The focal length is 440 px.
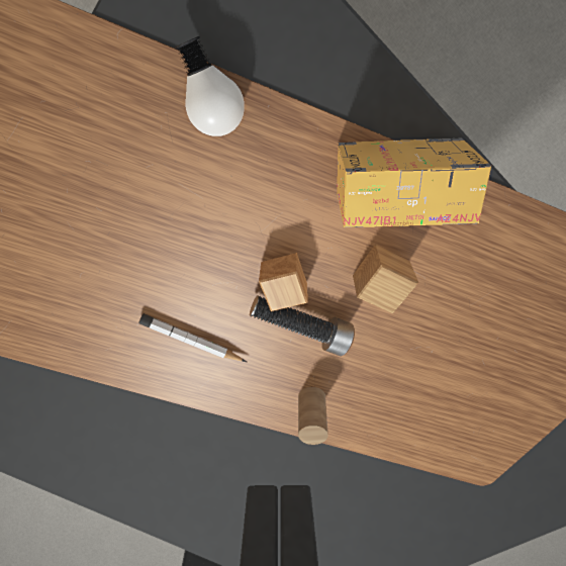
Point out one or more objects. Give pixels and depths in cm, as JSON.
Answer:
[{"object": "bolt", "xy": [308, 325], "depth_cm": 37.9}, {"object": "pencil", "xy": [188, 338], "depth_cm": 40.7}, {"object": "block", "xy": [384, 279], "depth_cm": 33.6}, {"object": "cube", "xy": [283, 282], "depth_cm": 34.3}, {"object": "bulb", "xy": [209, 93], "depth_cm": 26.6}, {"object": "box", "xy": [410, 183], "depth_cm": 26.8}]

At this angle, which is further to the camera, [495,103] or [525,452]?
[495,103]

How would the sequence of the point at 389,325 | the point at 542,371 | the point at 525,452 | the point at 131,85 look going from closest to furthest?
1. the point at 131,85
2. the point at 389,325
3. the point at 542,371
4. the point at 525,452

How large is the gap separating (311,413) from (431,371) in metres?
0.12

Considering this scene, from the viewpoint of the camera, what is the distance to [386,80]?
29.3 centimetres

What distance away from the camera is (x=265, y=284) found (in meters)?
0.34

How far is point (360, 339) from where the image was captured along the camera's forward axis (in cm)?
41.4

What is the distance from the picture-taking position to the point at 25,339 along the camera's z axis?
42.4 centimetres

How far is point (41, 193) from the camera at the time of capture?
34.1 cm

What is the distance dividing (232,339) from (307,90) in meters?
0.23

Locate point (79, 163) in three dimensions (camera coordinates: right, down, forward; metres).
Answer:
(-0.150, -0.088, 0.327)

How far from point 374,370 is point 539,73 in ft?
3.24

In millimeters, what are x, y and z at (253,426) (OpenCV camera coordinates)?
(-33, 158, 490)

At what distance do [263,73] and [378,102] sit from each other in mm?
80

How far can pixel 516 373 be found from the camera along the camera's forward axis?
43.3 centimetres

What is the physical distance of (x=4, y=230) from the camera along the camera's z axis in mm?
360

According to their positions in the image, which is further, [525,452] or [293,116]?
[525,452]

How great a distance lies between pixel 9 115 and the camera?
30.9 centimetres
